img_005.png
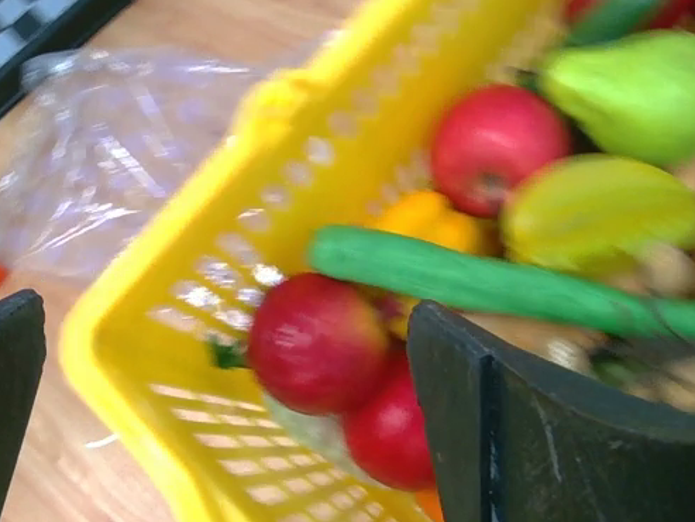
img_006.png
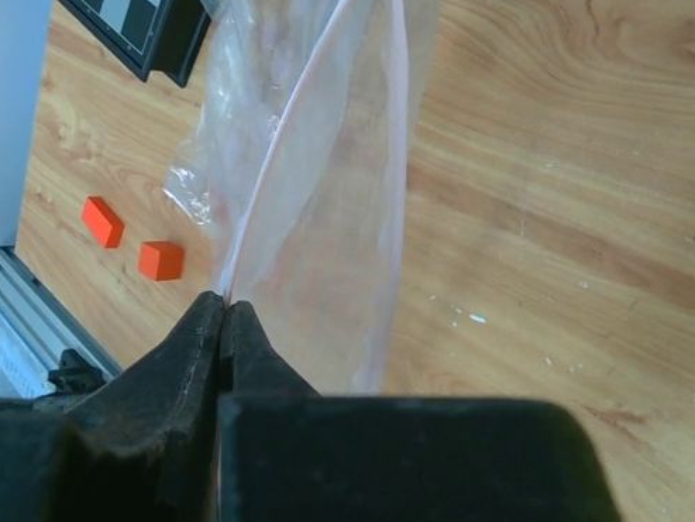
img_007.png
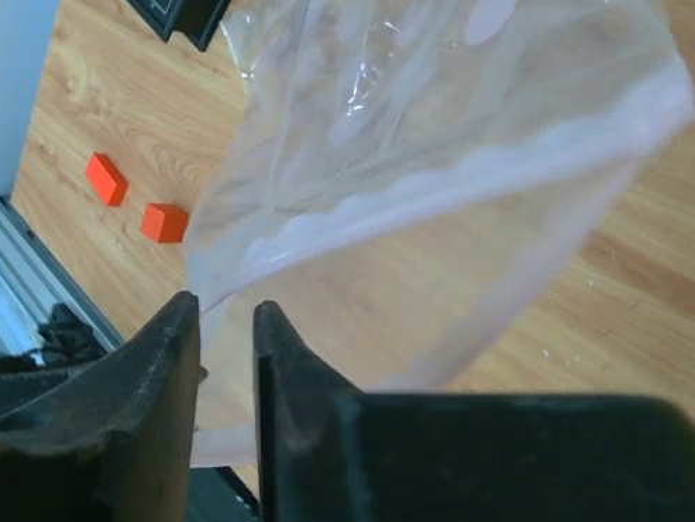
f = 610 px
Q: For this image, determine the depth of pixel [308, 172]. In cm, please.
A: 38.3 cm.
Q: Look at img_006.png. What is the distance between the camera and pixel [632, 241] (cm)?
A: 28.1 cm.
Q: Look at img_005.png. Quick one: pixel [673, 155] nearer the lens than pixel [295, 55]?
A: Yes.
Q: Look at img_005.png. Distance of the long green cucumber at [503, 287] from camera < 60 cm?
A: Yes.
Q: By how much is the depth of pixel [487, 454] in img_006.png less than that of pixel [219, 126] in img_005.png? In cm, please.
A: 50.4 cm.
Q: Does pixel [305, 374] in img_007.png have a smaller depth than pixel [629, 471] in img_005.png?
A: No.
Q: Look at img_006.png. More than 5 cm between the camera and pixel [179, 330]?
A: Yes.
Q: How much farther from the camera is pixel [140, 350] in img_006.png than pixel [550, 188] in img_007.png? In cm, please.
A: 20.8 cm.
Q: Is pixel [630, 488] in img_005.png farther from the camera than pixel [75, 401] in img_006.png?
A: No.
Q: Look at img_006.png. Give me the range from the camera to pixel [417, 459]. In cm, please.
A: 3.4 cm.
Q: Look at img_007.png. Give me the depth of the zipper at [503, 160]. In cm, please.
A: 28.9 cm.
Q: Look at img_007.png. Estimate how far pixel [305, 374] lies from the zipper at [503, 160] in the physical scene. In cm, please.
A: 21.9 cm.
